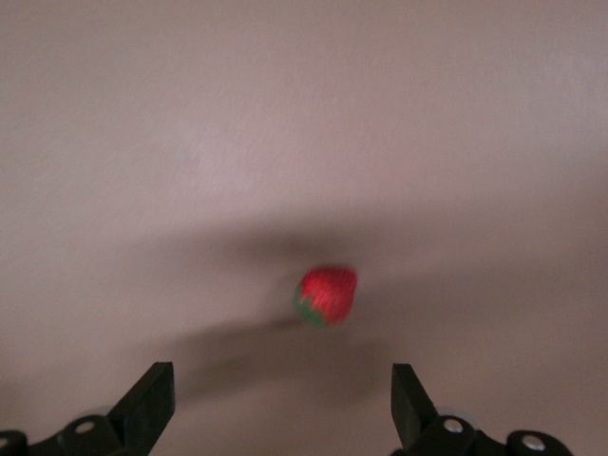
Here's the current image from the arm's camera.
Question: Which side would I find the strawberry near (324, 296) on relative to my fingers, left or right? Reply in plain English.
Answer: The strawberry near (324, 296) lies to the gripper's right.

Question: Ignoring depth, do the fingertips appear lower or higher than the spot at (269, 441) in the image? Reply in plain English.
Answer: The fingertips are higher in the image.

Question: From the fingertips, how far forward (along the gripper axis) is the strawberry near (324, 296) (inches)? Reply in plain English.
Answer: Looking down the gripper's axis, the fingertips are behind the strawberry near (324, 296) by 1.3 in.

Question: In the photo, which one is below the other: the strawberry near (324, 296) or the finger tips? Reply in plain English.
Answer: In the photo, the finger tips are below the strawberry near (324, 296).

